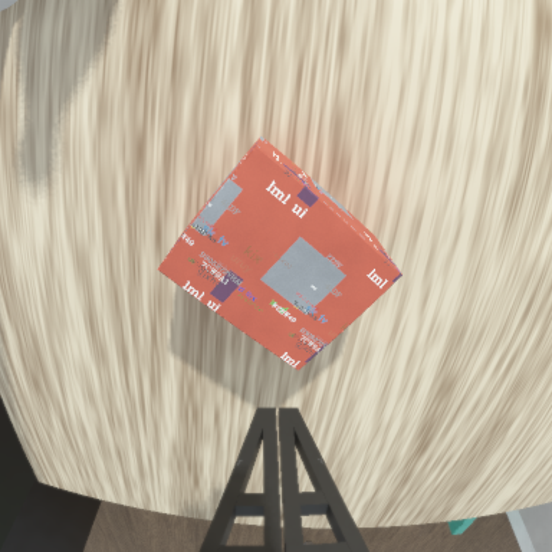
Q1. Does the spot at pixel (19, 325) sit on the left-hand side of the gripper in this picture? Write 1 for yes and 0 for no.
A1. 1

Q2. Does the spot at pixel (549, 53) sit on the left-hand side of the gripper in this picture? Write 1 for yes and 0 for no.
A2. 0

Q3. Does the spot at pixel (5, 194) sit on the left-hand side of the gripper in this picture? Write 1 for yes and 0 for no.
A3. 1

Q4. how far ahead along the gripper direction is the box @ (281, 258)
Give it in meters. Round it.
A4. 0.11 m

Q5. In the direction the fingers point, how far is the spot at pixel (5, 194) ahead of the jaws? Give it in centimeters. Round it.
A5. 18 cm

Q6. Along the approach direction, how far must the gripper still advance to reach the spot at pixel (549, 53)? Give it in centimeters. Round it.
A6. 17 cm

